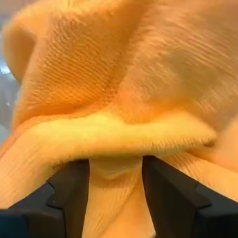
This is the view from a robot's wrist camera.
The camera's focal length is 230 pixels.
- From the jaws, how far left or right is the orange towel @ (x=113, y=141)?
- 0.4 centimeters to the left
- camera image wise should i go up or down to be aiming at the orange towel @ (x=113, y=141)
- up
